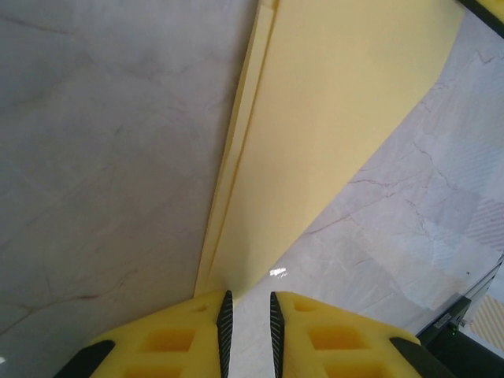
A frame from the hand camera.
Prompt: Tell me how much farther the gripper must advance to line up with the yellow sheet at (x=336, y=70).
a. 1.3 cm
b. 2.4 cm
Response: b

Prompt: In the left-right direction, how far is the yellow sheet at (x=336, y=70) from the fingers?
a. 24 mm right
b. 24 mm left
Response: a

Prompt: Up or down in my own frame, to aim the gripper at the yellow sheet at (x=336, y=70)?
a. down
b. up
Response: b

